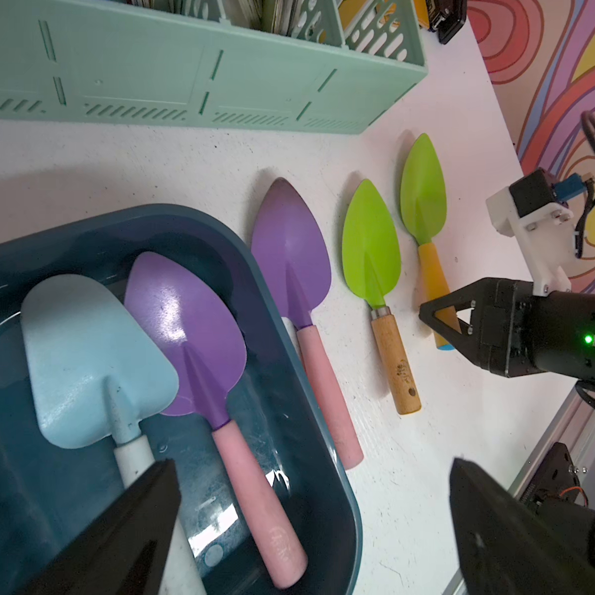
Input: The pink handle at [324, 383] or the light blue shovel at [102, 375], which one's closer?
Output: I'd say the light blue shovel.
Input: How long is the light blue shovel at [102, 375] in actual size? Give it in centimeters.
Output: Maybe 10.6 centimeters.
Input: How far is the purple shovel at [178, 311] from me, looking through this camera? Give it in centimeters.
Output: Close to 22.1 centimeters.
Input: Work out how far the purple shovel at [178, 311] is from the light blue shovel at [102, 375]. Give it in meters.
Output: I get 0.055 meters.
